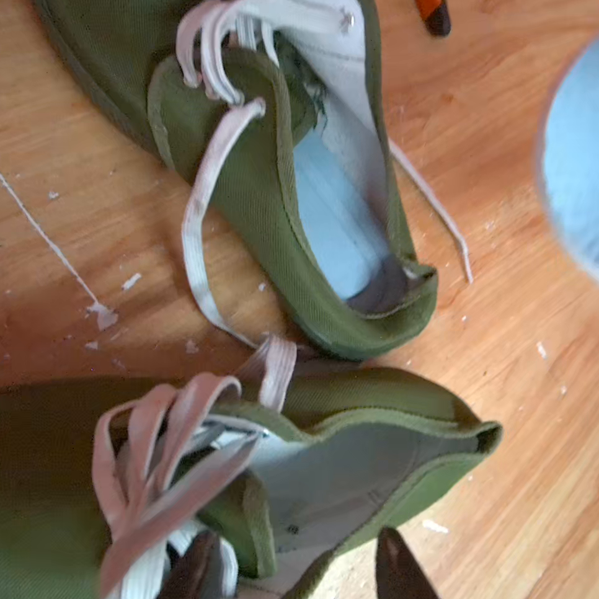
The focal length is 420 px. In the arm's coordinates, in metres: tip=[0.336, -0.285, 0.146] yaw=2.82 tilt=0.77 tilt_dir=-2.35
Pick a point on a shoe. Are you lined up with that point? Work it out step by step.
Shoe: at (258, 113)
Going straight down, the gripper lands at: (243, 508)
Error right in the picture ≈ 0.005 m
Error up in the picture ≈ 0.140 m
Picture right, in the arm's axes = (cos(yaw), sin(yaw)) = (cos(2.82), sin(2.82)) = (-0.949, 0.316)
Picture up, in the arm's axes = (-sin(yaw), cos(yaw)) = (-0.316, -0.949)
Move = error right × picture right + error up × picture up = 0.005 × (-0.949, 0.316) + 0.140 × (-0.316, -0.949) = (-0.049, -0.131) m
Goal = tip + move = (0.336, -0.285) + (-0.049, -0.131) = (0.287, -0.416) m
Length of the move = √((-0.049)² + (-0.131)²) = 0.140 m
Lined up (within 0.02 m)? 0.140 ≥ 0.02, so no
